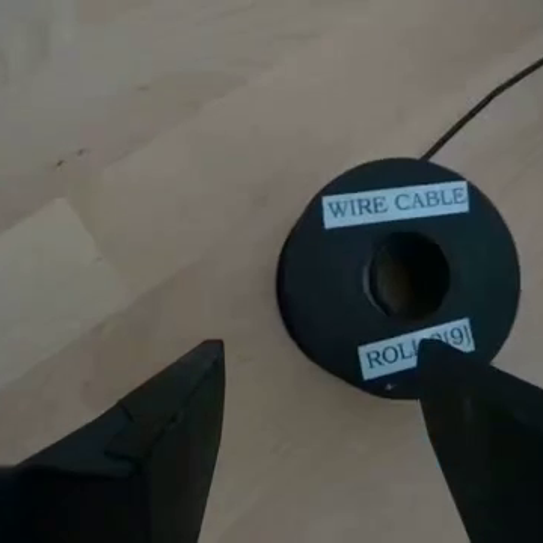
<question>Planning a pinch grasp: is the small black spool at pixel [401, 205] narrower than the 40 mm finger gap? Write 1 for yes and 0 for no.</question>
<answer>0</answer>
